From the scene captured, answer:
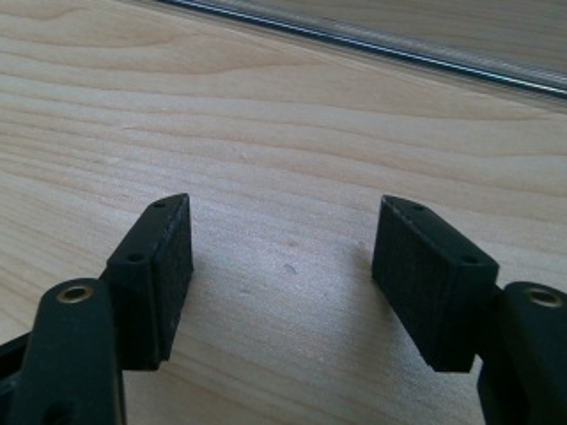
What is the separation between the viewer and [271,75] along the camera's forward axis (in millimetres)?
146

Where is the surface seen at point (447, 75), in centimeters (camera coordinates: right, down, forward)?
(6.2, -5.2, 15.2)

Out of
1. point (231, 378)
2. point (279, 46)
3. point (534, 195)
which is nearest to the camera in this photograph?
point (231, 378)

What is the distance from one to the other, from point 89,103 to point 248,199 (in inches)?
2.77

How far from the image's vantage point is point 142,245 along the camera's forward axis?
6.8cm

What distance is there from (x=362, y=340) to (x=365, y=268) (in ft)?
0.066

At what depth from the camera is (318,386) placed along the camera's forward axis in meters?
0.094

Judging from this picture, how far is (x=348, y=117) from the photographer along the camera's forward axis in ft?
0.452

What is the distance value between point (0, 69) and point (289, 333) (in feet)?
0.477

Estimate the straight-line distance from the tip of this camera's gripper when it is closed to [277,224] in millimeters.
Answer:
4

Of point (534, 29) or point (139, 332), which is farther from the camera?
point (534, 29)

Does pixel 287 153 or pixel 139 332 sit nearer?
pixel 139 332

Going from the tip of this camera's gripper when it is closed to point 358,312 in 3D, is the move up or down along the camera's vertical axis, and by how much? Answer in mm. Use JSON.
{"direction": "down", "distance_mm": 20}

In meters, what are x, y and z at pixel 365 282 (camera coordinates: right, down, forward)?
(0.022, 0.019, 0.108)

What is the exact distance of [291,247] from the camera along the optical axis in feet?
0.366

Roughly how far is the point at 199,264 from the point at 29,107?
89 millimetres

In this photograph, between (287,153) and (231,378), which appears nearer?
(231,378)

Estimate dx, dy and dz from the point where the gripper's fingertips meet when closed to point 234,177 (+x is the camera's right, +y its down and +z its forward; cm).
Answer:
(-1.5, -1.7, 0.9)

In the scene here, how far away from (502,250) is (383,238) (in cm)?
4.8

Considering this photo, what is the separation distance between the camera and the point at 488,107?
14.4 cm

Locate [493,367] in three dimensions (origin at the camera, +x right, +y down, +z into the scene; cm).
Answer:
(3.5, 2.6, 6.8)

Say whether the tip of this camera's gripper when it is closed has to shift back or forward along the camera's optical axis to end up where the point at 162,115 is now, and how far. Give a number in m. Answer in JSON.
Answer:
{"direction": "forward", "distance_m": 0.020}

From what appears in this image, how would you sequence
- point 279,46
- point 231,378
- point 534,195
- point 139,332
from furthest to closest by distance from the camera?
1. point 279,46
2. point 534,195
3. point 231,378
4. point 139,332

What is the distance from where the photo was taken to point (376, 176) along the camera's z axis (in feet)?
0.413

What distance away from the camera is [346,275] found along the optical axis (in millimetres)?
109

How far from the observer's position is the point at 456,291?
0.069 meters
